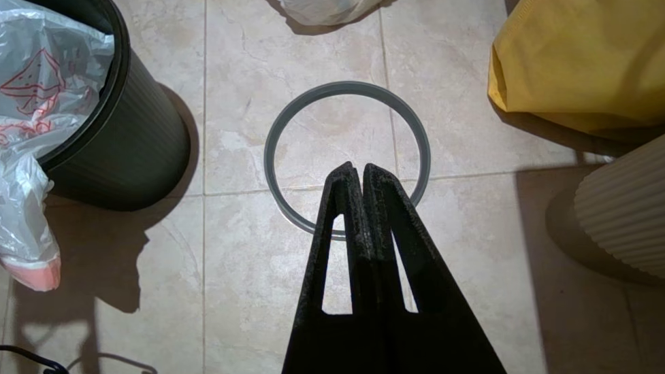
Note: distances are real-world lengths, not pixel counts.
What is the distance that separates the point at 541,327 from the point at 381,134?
14.45 inches

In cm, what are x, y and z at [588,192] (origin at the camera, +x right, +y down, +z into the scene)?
(31.5, 0.7, 53.8)

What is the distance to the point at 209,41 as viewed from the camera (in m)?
0.745

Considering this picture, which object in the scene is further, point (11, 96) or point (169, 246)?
point (169, 246)

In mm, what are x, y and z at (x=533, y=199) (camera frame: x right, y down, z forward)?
(305, 19, 662)

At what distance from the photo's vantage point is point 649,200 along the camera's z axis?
0.432m

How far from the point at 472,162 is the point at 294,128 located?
285 mm

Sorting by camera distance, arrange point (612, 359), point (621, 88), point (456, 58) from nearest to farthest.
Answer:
1. point (621, 88)
2. point (612, 359)
3. point (456, 58)

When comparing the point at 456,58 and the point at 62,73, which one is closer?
the point at 62,73

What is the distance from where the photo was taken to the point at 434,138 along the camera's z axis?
69.1 centimetres

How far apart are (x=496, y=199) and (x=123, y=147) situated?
521 millimetres

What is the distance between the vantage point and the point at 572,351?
60.6cm

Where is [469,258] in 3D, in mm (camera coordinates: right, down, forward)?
(202, 106, 643)

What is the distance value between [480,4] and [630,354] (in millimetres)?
585

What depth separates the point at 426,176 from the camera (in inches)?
26.46

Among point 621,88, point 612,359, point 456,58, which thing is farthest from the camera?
point 456,58

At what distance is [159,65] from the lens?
0.739m

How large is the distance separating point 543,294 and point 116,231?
0.649 m

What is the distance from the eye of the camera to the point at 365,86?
0.717 meters

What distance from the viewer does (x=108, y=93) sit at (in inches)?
17.50

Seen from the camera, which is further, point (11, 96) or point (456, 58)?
point (456, 58)

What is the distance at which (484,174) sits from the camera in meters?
0.674

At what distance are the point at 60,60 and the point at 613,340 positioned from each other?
0.827 m
